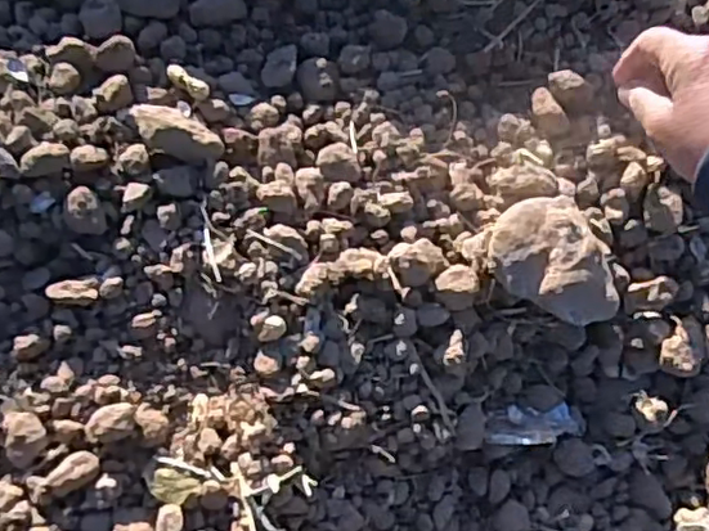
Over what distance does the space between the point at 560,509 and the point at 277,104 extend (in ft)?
0.99

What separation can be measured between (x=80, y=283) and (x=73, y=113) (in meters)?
0.09

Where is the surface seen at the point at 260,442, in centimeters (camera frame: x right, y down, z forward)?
(-4.8, 9.2, 40.0)

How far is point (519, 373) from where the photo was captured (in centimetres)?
46.4

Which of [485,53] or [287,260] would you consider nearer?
[287,260]

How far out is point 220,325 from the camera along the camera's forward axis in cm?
42.4

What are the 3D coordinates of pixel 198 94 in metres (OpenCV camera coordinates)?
(-0.088, -0.098, 0.440)

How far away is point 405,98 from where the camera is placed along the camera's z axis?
46.8cm

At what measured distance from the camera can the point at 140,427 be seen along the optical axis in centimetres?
41.1

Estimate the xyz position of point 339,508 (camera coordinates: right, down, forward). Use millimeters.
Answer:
(-8, 136, 428)

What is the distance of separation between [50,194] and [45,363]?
90mm

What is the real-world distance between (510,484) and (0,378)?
0.29m

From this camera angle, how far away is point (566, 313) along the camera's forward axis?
0.42 m

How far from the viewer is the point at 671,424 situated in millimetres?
468

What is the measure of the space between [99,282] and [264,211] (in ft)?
0.31

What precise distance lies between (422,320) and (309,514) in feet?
0.40

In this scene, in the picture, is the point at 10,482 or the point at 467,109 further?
the point at 467,109

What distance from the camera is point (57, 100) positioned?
0.43 meters

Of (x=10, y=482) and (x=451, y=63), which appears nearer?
(x=10, y=482)

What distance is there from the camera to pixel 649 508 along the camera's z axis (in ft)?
1.53

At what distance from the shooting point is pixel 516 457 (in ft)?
1.55
